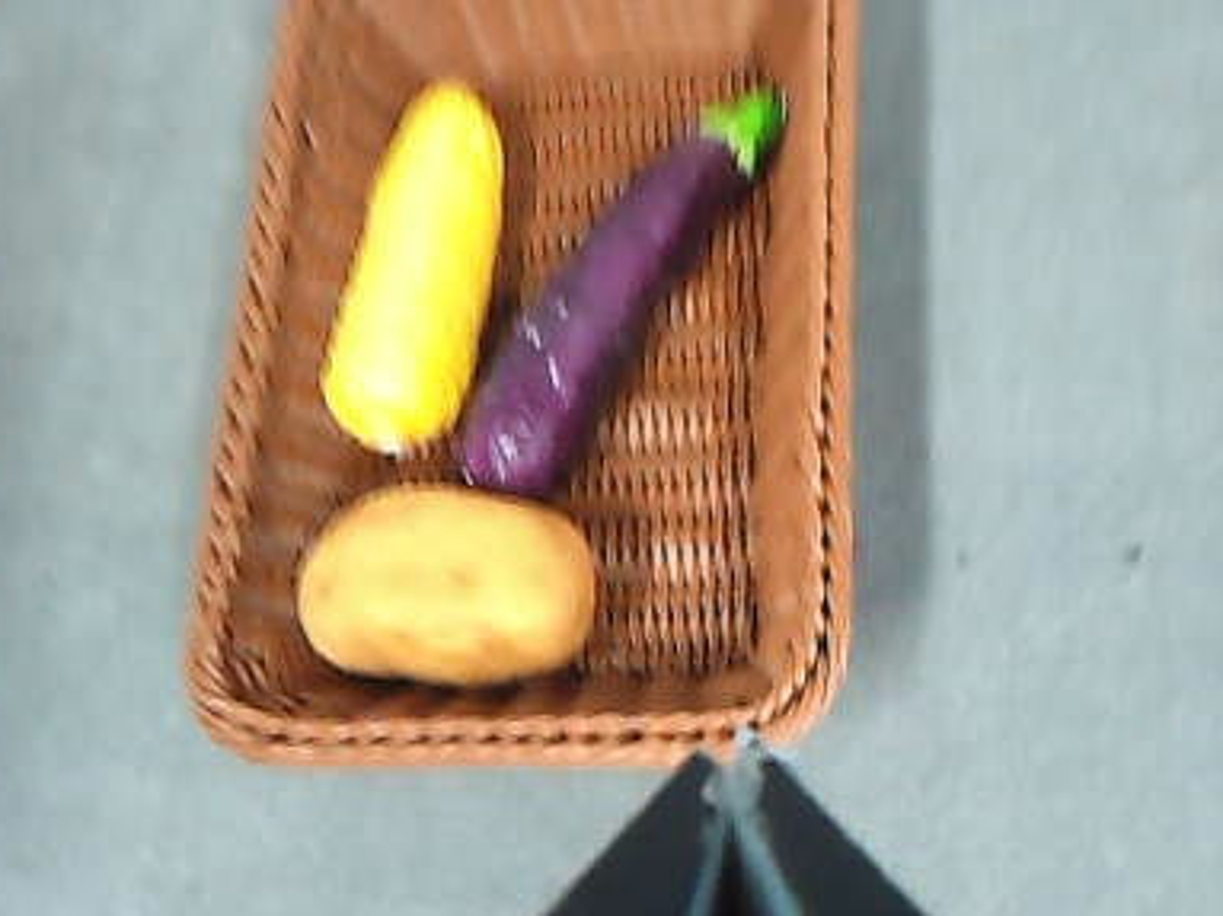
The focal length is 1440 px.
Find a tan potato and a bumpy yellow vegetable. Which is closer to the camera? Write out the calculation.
Tan potato: pixel (455, 588), depth ≈ 40.0 cm
Bumpy yellow vegetable: pixel (413, 304), depth ≈ 44.9 cm
Depths: 40.0 < 44.9
Closer: tan potato
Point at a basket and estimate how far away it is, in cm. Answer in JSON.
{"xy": [598, 17], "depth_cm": 50.0}
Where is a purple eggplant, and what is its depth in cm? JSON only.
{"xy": [547, 384], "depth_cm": 43.3}
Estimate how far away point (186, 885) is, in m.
0.456
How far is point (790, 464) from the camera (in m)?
0.421
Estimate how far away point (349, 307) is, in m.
0.453
